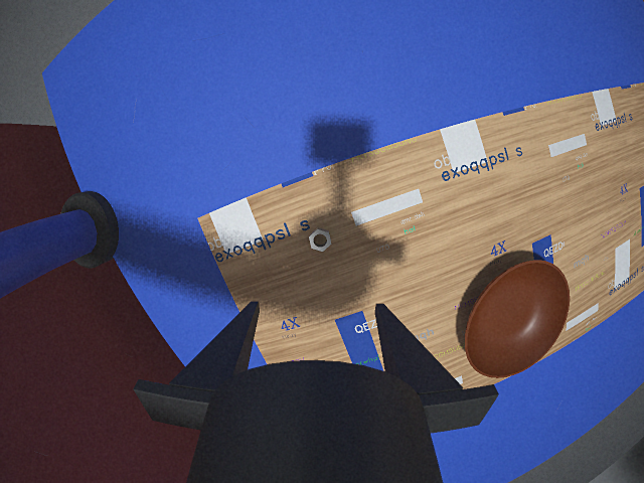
> Less than 48 centimeters from the camera: is that where the nut at pixel column 317, row 246 is? Answer yes or no.
Yes.
> From where this photo was taken, how far away is the bowl at pixel column 516, row 319?
Roughly 31 centimeters from the viewpoint.
> For this image, determine the depth of point column 193, row 178.
Depth: 28 centimeters.
> Camera distance of point column 433, row 280?
Looks like 31 centimeters.
> Could you tell me how far apart the bowl at pixel column 516, row 319 and the nut at pixel column 317, row 246 really are?
26 centimeters or so.
